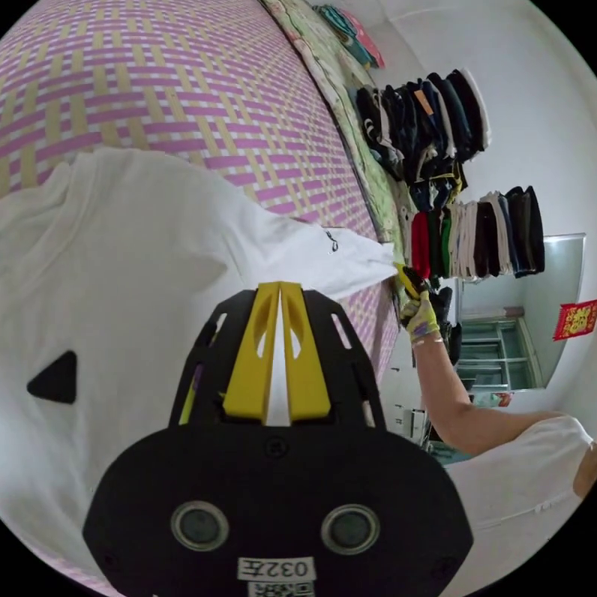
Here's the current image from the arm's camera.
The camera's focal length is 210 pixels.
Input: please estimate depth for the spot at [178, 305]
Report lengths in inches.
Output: approximately 7.0 inches
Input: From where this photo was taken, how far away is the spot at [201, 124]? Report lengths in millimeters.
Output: approximately 194 millimeters
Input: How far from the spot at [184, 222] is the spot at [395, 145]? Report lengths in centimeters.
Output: approximately 79.9 centimeters
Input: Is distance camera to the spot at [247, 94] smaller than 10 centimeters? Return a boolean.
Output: false
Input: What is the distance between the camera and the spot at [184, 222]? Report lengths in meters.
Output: approximately 0.183 meters
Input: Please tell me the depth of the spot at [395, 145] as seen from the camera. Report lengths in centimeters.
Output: approximately 60.5 centimeters
